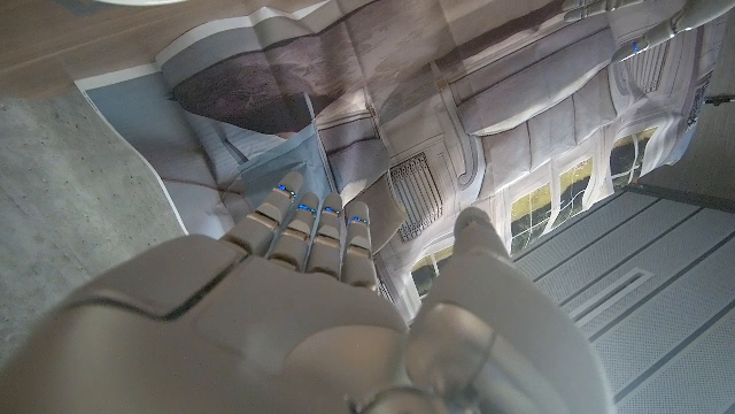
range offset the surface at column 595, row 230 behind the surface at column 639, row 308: 43.4 cm
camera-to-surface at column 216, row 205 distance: 58.8 cm
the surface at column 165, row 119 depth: 51.7 cm
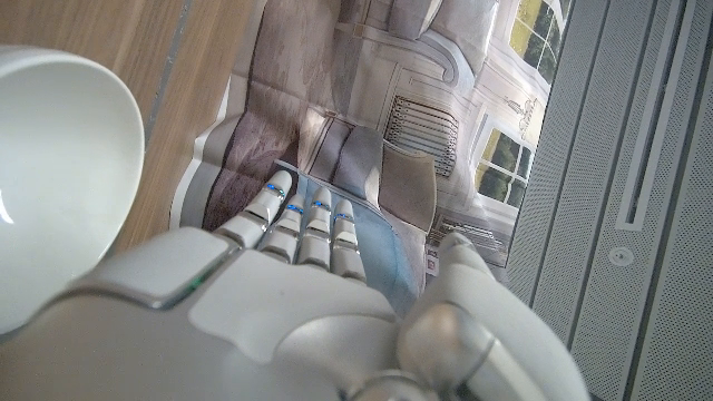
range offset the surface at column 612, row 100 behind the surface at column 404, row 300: 57.5 cm
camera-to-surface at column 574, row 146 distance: 129.3 cm
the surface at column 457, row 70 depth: 59.0 cm
